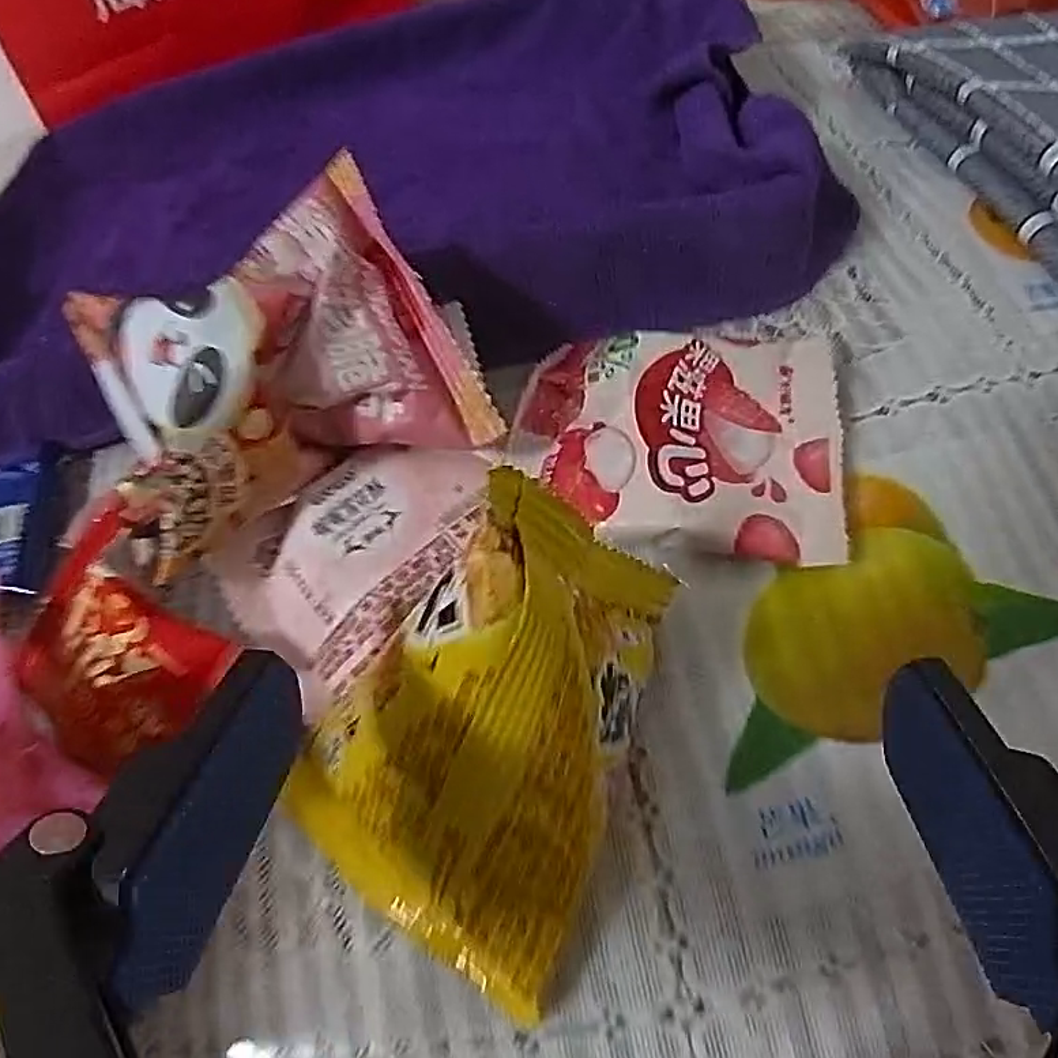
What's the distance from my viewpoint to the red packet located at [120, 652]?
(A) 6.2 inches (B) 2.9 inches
(A)
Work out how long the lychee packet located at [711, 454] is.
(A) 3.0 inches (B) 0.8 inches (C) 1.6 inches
(A)
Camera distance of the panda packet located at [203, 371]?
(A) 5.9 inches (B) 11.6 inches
(A)
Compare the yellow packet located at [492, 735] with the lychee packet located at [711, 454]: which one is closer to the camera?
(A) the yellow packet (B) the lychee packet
(A)
